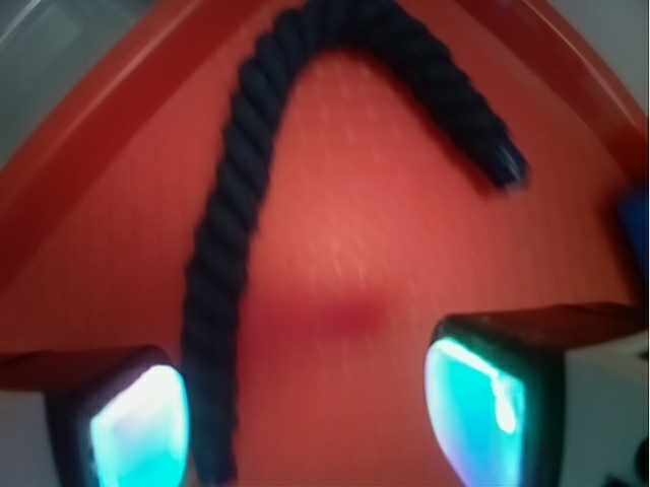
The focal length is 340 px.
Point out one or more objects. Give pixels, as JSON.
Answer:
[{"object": "rope", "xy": [229, 232]}]

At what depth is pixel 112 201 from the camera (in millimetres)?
104

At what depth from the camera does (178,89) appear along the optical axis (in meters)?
0.11

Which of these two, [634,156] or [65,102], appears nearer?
[65,102]

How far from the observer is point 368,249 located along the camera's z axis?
110 millimetres

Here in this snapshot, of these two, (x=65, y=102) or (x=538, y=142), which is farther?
(x=538, y=142)

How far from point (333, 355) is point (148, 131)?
0.308 feet

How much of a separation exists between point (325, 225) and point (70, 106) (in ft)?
0.28

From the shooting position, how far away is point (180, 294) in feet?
0.34

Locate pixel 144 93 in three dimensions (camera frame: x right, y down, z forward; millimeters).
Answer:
(-51, -48, 102)

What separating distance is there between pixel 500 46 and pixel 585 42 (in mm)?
32

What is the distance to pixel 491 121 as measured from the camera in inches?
4.09

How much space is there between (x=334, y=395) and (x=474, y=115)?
0.10 m

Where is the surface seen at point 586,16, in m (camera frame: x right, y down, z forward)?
(0.108, -0.090, 0.113)

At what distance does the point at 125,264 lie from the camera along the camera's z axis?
103mm

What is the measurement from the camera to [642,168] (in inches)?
4.72

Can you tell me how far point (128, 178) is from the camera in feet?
0.34
